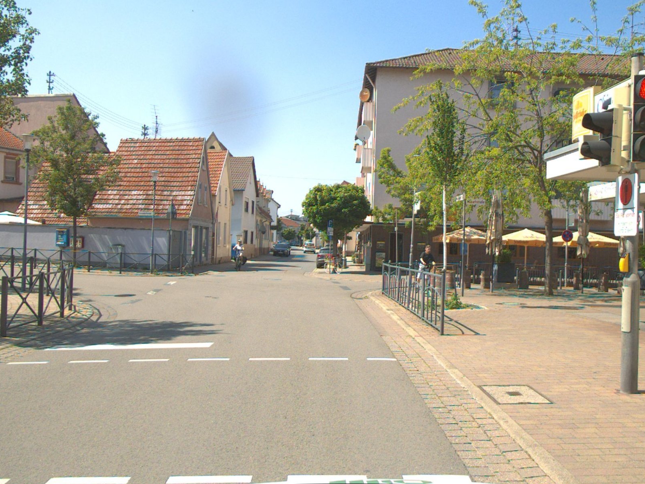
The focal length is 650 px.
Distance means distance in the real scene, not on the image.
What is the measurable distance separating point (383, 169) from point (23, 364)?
1321 inches

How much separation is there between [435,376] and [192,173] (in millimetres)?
33936

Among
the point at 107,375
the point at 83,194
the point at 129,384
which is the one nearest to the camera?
the point at 129,384

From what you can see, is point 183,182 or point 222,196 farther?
point 222,196

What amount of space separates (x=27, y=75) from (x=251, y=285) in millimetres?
12124

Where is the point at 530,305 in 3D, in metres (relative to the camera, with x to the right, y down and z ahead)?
(5.02, 1.45, 15.54)

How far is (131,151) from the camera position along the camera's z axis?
41.8m

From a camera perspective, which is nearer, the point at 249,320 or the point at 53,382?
the point at 53,382

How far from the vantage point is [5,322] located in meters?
12.5

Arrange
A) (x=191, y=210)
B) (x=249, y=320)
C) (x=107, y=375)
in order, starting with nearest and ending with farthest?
(x=107, y=375) → (x=249, y=320) → (x=191, y=210)

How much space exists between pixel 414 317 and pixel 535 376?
19.6 ft

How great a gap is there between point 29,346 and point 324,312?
6618 mm

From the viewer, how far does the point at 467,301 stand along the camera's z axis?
16.3 metres

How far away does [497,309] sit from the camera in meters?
14.4

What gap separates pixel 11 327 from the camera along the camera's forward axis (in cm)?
1166

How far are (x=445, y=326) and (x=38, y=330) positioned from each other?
23.3ft

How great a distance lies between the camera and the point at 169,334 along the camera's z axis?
36.8 feet

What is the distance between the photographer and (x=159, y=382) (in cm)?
702

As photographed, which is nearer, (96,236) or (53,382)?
(53,382)

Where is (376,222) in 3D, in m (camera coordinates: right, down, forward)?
(2.95, -1.02, 35.35)

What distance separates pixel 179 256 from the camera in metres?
35.8

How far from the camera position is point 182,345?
31.9 feet

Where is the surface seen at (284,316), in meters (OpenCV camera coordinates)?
(-0.81, 1.52, 14.02)
